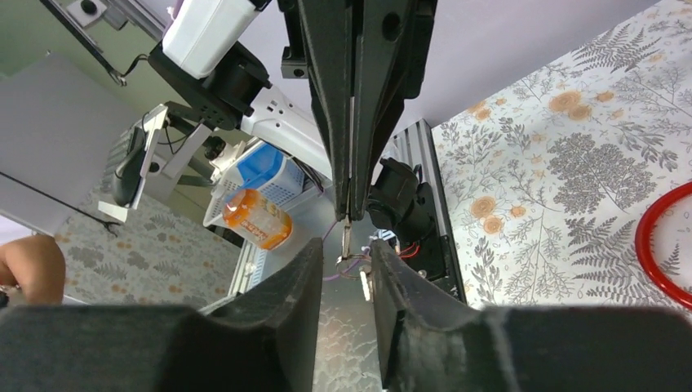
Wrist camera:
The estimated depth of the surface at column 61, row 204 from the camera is 1.795 m.
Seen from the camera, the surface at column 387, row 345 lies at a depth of 0.090 m.
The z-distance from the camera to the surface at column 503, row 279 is 0.455 m.
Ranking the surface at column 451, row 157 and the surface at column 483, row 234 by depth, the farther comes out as the surface at column 451, row 157.
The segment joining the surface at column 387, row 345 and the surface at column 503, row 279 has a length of 0.418 m.
